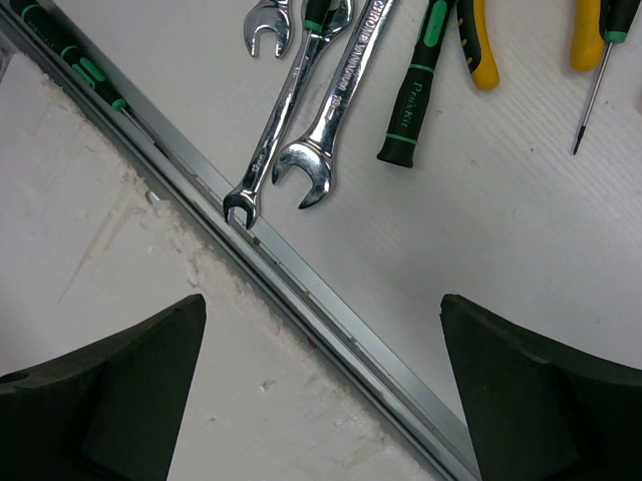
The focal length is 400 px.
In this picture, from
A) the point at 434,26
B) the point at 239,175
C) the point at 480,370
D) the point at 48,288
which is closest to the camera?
the point at 480,370

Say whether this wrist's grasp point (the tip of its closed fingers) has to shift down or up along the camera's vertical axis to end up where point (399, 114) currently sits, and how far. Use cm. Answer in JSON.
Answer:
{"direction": "up", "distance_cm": 8.7}

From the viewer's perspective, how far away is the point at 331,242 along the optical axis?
0.238m

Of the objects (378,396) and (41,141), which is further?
(41,141)

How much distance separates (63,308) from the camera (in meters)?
0.311

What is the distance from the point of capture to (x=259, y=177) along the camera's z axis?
0.784 feet

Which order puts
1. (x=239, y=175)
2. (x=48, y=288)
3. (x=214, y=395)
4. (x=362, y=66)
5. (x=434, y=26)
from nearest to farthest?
(x=434, y=26) < (x=362, y=66) < (x=239, y=175) < (x=214, y=395) < (x=48, y=288)

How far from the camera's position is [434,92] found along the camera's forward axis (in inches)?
7.98

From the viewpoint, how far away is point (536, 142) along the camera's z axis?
0.634 ft

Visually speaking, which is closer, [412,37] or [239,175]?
[412,37]

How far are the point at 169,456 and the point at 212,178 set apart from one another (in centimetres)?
17.7

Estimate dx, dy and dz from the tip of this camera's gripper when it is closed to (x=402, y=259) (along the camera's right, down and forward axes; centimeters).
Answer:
(4.6, -1.4, 7.8)

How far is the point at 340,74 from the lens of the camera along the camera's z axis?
0.211 metres

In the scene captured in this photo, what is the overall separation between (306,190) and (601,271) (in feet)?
0.529

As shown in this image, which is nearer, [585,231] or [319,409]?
[585,231]

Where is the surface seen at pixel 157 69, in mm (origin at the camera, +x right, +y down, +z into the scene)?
(-107, -111, 249)

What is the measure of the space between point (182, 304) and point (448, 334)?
0.307 ft

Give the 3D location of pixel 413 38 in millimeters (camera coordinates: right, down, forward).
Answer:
(45, -105, 201)

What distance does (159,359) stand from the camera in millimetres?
109

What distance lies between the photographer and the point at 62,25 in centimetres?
26.6

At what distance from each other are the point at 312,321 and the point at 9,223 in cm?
25.8

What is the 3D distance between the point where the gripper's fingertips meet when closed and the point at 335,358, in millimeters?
120

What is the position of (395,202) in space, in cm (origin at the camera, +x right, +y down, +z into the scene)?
(3.9, -2.3, 22.1)

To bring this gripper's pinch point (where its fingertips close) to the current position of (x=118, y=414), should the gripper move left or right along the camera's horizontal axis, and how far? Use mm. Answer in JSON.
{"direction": "left", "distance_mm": 45}

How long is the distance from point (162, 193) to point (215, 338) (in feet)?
0.343

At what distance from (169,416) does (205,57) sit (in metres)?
0.206

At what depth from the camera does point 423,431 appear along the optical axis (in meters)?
0.248
